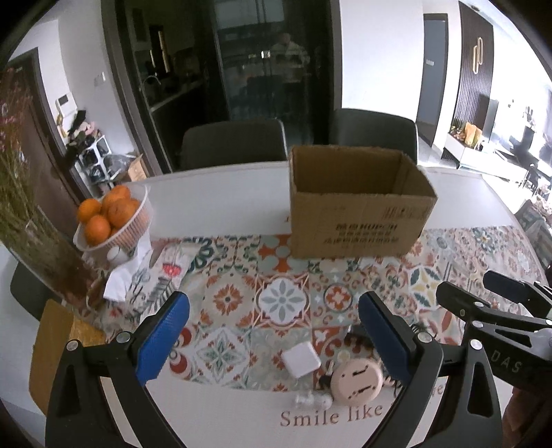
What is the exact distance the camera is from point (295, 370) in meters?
0.24

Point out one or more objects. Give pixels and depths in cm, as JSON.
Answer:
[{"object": "tabletop", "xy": [221, 193], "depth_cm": 54.5}, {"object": "patterned runner", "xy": [242, 296], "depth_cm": 34.7}, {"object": "white square block", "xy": [301, 357], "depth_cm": 24.8}]

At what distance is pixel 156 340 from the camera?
0.234 ft

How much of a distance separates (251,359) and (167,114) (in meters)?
2.28

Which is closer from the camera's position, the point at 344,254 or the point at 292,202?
the point at 292,202

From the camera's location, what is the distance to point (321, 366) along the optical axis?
259mm

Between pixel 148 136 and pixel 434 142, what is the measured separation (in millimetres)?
3403

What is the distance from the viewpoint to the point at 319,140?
1481mm

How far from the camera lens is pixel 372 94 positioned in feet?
3.50

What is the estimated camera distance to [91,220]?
35.1 centimetres

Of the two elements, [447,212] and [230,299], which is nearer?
[230,299]

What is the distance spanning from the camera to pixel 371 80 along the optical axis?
99.3 cm

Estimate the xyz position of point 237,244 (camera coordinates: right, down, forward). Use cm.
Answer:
(-7.4, 2.0, 42.8)

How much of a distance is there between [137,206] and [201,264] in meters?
0.23

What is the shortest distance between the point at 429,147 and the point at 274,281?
126.42 inches

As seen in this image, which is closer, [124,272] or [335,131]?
[124,272]

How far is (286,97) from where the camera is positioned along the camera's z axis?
4.069 ft

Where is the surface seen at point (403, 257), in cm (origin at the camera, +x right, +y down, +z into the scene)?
(25.7, 4.6, 36.3)
